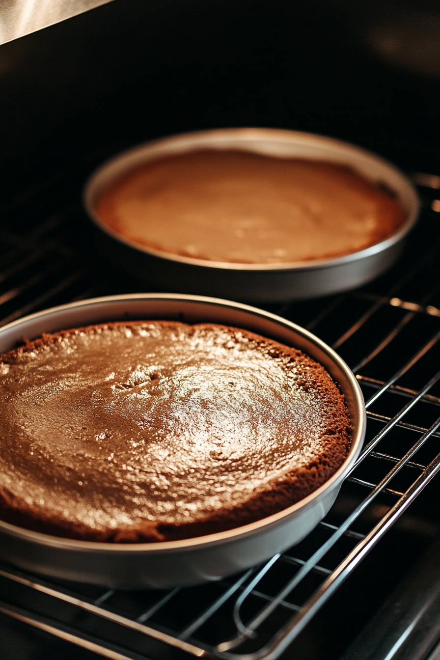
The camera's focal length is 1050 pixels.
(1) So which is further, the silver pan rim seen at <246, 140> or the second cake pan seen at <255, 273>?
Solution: the silver pan rim
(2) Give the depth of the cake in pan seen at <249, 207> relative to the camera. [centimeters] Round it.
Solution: ~77 centimeters
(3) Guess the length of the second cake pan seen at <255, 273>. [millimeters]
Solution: ~213 millimeters
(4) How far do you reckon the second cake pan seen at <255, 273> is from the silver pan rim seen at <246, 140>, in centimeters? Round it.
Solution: ~23 centimeters
